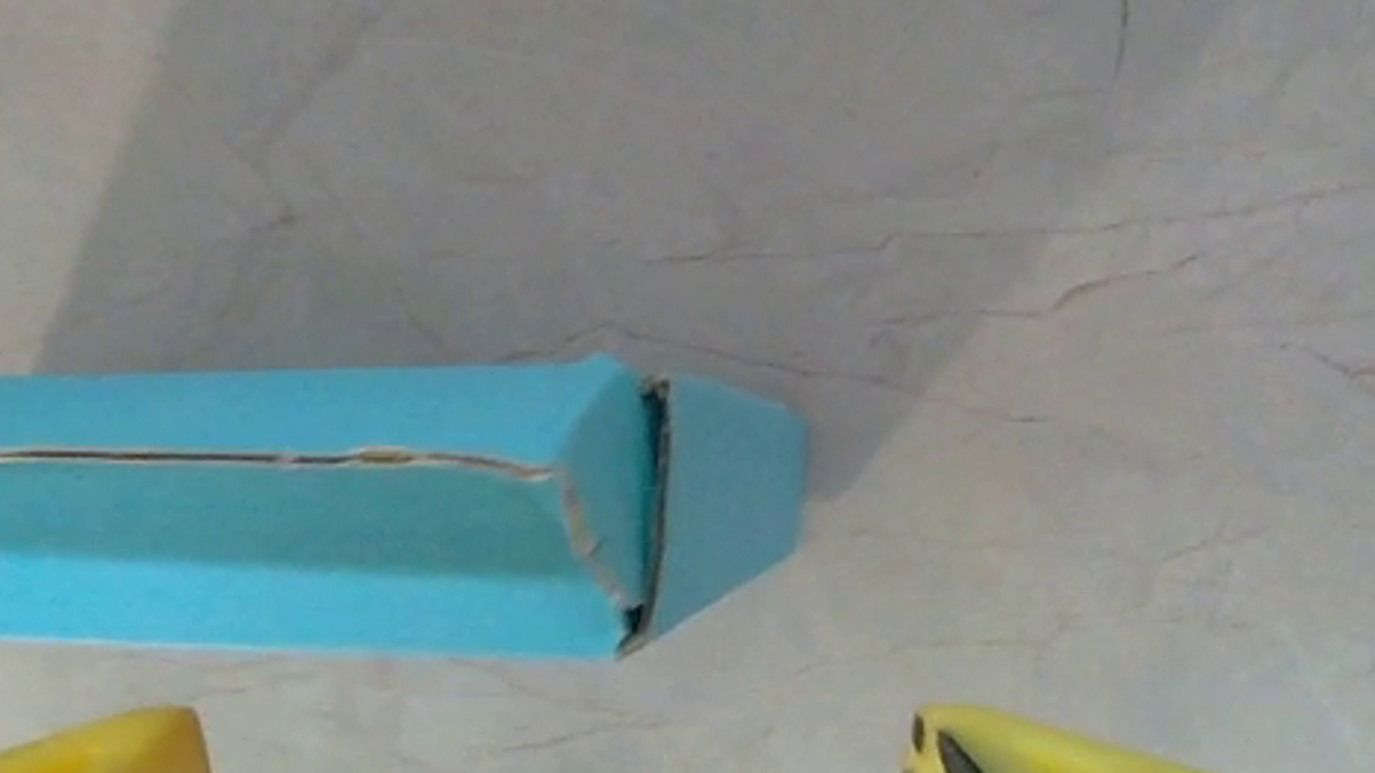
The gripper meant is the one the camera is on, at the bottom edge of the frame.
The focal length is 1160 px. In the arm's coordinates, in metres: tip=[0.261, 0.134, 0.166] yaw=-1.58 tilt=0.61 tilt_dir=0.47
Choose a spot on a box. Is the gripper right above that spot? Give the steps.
Box: at (467, 511)
Spot straight below the gripper: (776, 553)
Offset right in the image ≈ -0.010 m
Offset up in the image ≈ 0.020 m
Image right, in the arm's axes = (cos(yaw), sin(yaw)) = (cos(-1.58), sin(-1.58)) = (-0.009, -1.000)
Image up, in the arm's axes = (-sin(yaw), cos(yaw)) = (1.000, -0.009)
Move = offset right × image right + offset up × image up = -0.010 × (-0.009, -1.000) + 0.020 × (1.000, -0.009) = (0.020, 0.010) m
Target = tip + move = (0.261, 0.134) + (0.020, 0.010) = (0.281, 0.144) m
Distance to move = √(0.020² + 0.010²) = 0.022 m
Lined up (within 0.02 m)? 0.022 ≥ 0.02, so no
